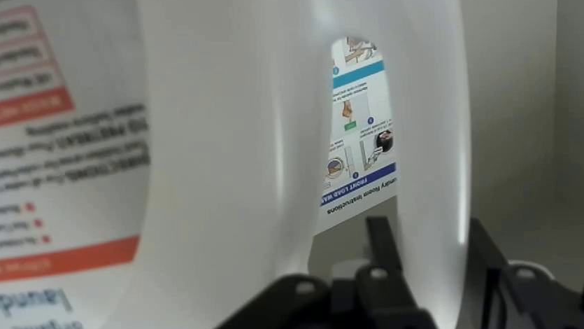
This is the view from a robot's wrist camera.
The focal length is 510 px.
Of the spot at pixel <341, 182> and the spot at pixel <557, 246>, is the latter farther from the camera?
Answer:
Yes.
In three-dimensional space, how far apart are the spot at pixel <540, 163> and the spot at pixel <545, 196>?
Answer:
0.13 m.
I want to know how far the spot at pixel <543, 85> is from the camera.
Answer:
1.33 m.
